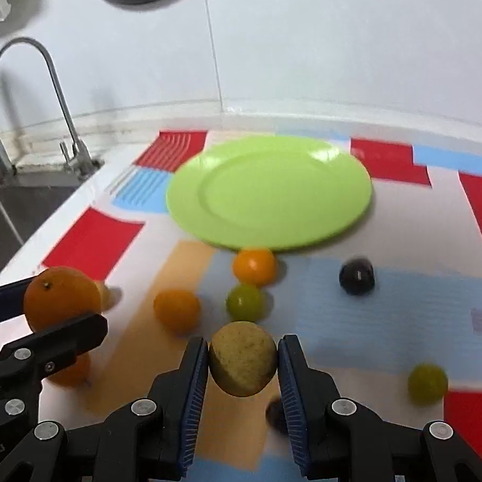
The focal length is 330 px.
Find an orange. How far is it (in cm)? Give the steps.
Position in the image: (253, 266)
Edge pixels: (232, 267), (276, 267)
Apparent span = 276 - 232 = 44 px
True span ≈ 3.4 cm
Distance from the camera = focal length · true span / apparent span = 330 · 3.4 / 44 = 25.5 cm
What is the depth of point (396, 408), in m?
0.175
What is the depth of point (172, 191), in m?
0.343
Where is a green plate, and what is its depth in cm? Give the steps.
Position in the image: (257, 191)
Edge pixels: (166, 193), (371, 193)
Apparent span = 371 - 166 = 205 px
True span ≈ 21.2 cm
Distance from the camera = focal length · true span / apparent span = 330 · 21.2 / 205 = 34.1 cm
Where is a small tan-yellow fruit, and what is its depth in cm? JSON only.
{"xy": [242, 357], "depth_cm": 11.1}
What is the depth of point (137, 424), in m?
0.068
